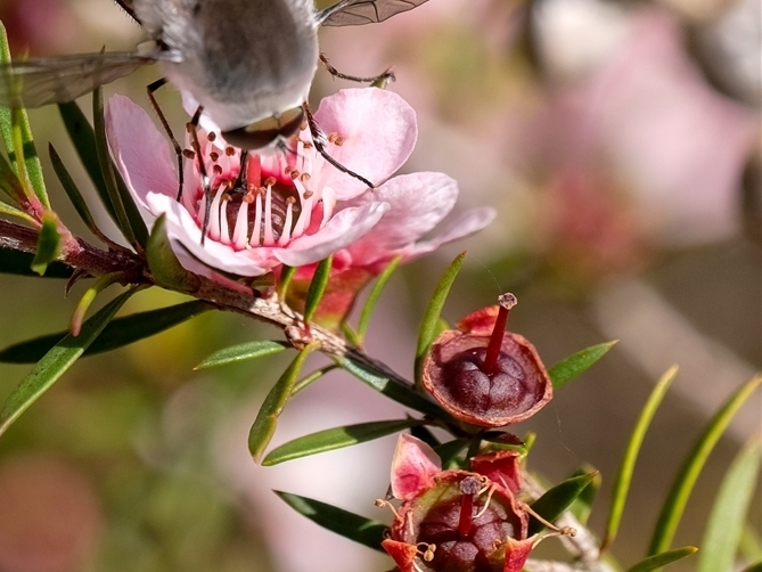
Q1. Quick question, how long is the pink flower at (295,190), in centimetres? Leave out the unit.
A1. 1.8

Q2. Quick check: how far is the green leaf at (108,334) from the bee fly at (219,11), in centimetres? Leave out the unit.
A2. 1.7

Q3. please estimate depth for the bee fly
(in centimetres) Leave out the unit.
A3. 7.9

